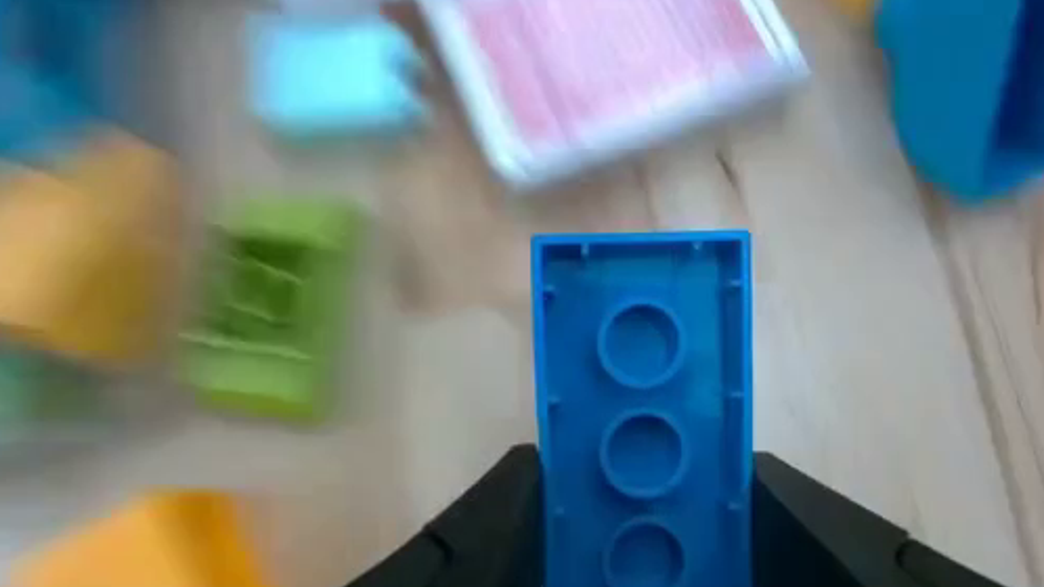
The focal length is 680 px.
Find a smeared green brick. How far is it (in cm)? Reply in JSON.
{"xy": [273, 309], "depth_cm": 17.3}
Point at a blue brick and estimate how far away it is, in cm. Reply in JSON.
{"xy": [644, 464], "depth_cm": 9.4}
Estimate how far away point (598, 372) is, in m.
0.093
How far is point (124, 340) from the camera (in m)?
0.187
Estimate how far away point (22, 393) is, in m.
0.188
